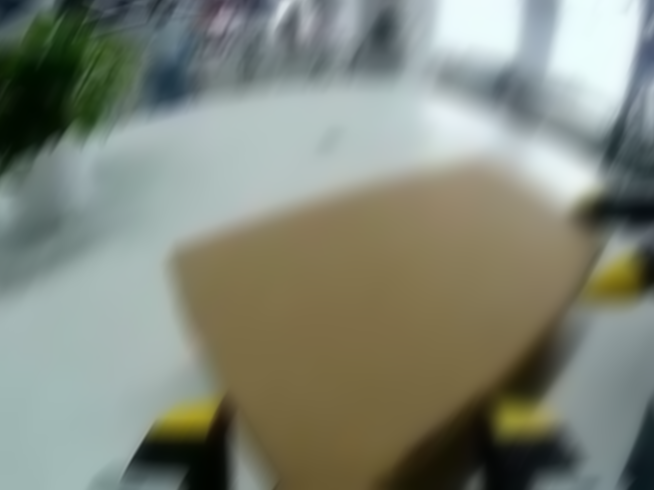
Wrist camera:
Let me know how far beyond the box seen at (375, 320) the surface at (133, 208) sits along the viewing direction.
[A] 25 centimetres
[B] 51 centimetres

A

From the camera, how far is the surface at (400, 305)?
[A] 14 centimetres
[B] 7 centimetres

A

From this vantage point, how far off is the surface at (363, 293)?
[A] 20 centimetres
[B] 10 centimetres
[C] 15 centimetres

C

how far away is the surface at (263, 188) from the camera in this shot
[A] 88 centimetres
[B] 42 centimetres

B

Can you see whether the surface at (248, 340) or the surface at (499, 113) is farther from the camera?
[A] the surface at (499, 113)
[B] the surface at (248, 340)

A

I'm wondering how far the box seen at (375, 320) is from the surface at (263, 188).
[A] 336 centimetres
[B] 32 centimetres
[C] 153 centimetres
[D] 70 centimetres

B

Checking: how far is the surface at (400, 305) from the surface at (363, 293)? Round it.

2 centimetres

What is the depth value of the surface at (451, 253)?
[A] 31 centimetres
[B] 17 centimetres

B

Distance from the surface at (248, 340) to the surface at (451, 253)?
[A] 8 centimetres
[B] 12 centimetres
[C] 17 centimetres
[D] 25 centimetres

B

